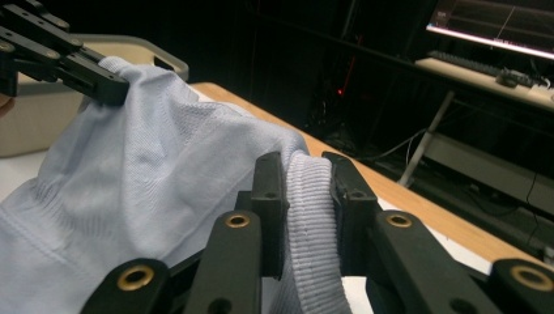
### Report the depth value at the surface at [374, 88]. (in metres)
1.73 metres.

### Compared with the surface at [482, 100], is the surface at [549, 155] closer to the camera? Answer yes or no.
No.

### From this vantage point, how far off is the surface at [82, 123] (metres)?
0.22 metres.

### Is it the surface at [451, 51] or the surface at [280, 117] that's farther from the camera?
The surface at [280, 117].

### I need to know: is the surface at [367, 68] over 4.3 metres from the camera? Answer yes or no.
No.

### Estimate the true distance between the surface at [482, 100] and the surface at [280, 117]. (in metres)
1.04 metres.

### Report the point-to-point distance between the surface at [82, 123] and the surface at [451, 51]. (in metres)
1.59 metres.

